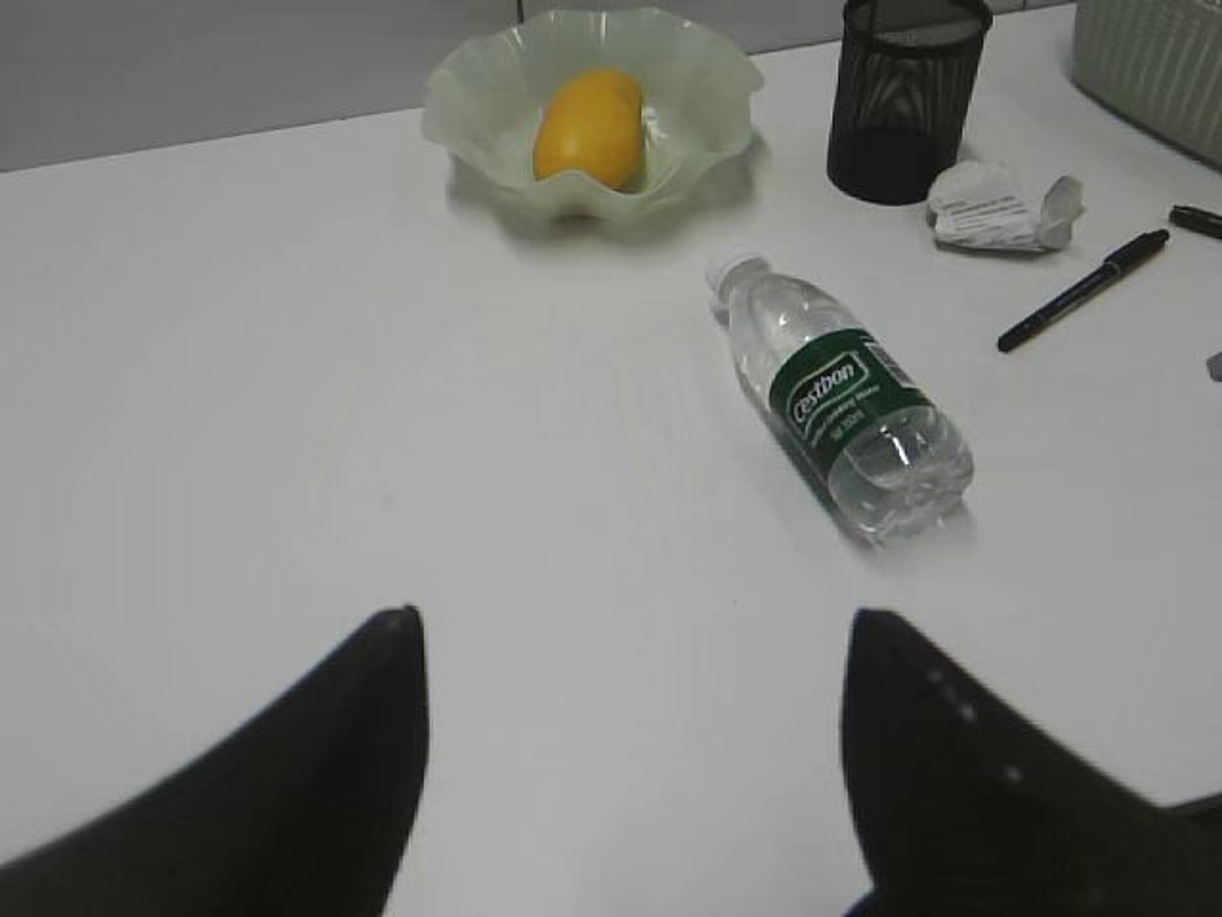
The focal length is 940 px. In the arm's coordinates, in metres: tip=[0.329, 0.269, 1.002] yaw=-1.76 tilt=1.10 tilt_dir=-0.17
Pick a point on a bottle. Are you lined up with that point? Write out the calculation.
Bottle: at (888, 457)
Spot straight below the gripper: below the image
Gap right in the image: about 0.106 m
Gap up in the image: about 0.198 m
Image right, in the arm's axes = (cos(yaw), sin(yaw)) = (cos(-1.76), sin(-1.76)) = (-0.188, -0.982)
Image up, in the arm's axes = (-sin(yaw), cos(yaw)) = (0.982, -0.188)
Move = gap right * image right + gap up * image up = 0.106 * (-0.188, -0.982) + 0.198 * (0.982, -0.188) = (0.175, -0.141) m
New position = tip + move = (0.329, 0.269) + (0.175, -0.141) = (0.504, 0.128) m
Length of the move = sqrt(0.175^2 + (-0.141)^2) = 0.225 m
Lined up (within 0.02 m)? 0.225 >= 0.02, so no
